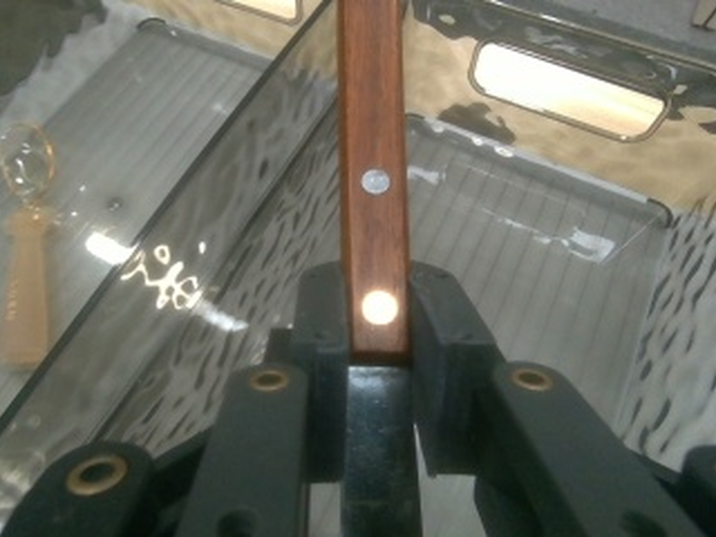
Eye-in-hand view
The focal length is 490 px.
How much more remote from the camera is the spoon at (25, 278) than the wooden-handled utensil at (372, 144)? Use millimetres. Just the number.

131

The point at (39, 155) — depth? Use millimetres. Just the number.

252

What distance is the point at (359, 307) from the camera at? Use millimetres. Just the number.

87

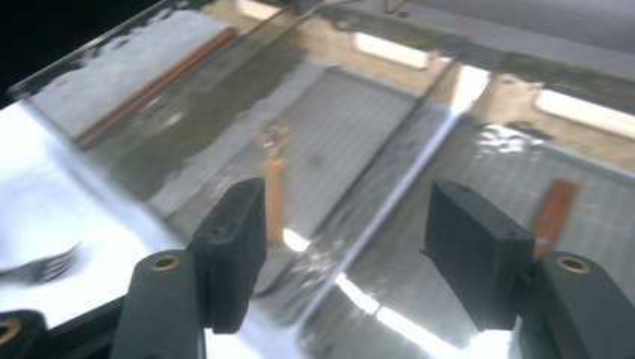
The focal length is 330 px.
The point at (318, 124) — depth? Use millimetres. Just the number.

332

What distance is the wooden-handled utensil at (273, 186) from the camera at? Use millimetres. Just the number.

287

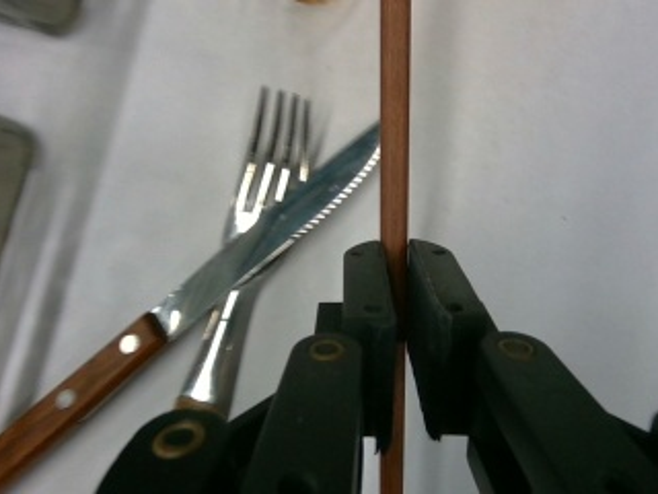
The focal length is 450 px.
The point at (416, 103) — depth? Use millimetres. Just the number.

159

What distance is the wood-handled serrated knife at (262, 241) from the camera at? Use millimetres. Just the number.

153

